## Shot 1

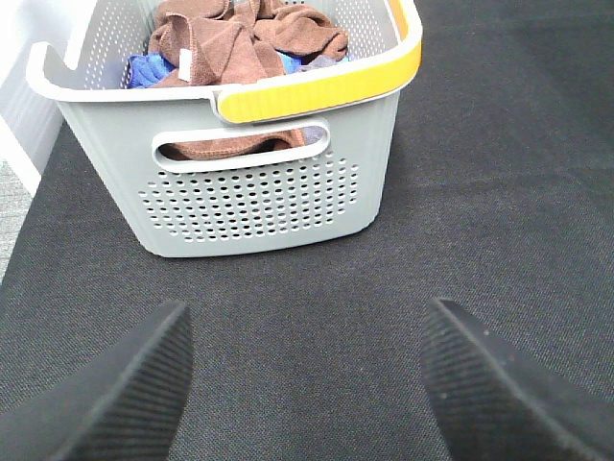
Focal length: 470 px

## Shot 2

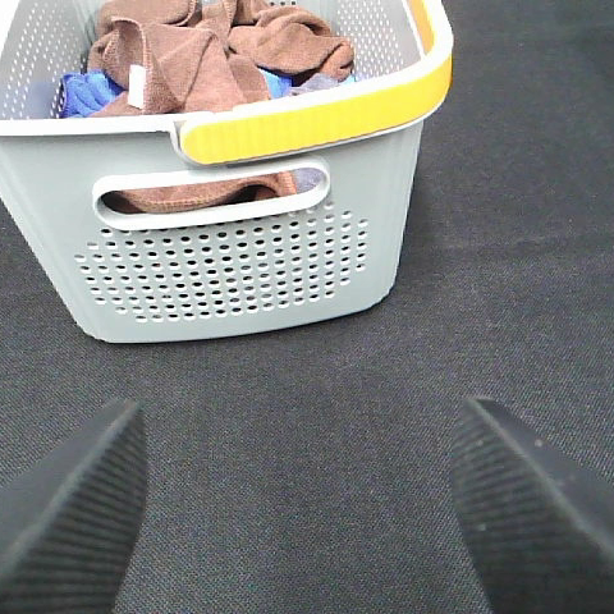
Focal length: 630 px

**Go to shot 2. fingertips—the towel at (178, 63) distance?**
41.7cm

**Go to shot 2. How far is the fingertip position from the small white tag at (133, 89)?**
38.2cm

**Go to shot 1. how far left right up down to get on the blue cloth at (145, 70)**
16.0cm to the left and 3.1cm up

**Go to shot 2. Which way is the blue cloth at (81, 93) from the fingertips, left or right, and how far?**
16.2cm to the left

